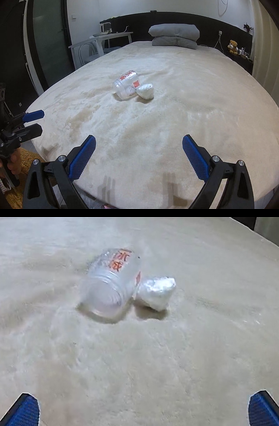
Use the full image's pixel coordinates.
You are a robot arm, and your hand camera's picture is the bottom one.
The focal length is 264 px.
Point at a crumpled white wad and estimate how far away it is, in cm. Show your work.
Pixel: (156, 292)
Opposite edges: (148, 307), (161, 277)
Size in pixels = sqrt((161 - 148)^2 + (307 - 277)^2) = 33 px
Actual size: about 4.6 cm
Distance = focal length * actual size / size in pixels = 264 * 4.6 / 33 = 36.8 cm
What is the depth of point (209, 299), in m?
0.43
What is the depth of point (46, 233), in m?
0.54
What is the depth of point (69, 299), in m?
0.35
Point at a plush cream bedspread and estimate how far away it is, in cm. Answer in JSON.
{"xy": [16, 304], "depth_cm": 29.9}
